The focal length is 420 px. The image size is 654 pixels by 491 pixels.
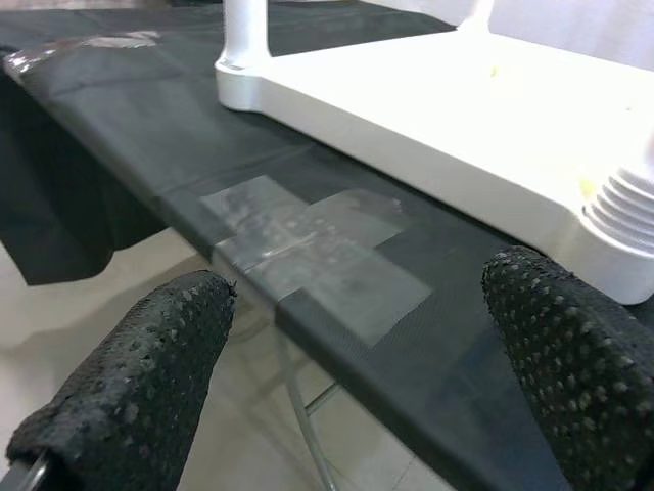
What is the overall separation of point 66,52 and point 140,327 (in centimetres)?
57.2

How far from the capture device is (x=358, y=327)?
0.218 meters

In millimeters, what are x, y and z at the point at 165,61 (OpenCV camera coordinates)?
(-214, -227, 515)

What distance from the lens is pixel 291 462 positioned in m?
0.831

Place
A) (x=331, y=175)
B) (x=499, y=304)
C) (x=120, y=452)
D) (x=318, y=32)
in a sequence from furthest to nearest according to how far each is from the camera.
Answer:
(x=318, y=32) > (x=331, y=175) > (x=499, y=304) > (x=120, y=452)

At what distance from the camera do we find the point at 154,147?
0.351 meters

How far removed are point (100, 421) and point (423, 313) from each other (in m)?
0.194

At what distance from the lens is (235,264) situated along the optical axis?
0.257 m

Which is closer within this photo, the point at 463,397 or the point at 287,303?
the point at 463,397

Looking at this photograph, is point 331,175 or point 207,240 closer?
point 207,240

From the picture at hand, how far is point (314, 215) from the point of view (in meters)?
0.298

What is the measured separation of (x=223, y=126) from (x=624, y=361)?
39.1 cm

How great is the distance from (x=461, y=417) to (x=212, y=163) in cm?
26.6

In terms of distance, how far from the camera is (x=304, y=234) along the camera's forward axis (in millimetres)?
279

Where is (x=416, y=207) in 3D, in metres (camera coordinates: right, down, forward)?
(0.062, -0.028, 0.321)

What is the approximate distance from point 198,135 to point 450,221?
23.5cm

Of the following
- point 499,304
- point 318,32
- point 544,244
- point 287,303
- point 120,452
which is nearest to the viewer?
point 120,452

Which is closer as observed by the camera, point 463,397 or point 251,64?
point 463,397

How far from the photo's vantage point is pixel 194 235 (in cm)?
28.2

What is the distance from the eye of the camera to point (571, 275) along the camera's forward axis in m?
0.083

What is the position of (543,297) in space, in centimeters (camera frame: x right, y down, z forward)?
(4.0, 1.0, 8.0)

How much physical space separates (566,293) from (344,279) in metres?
0.175

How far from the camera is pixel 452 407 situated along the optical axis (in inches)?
7.34
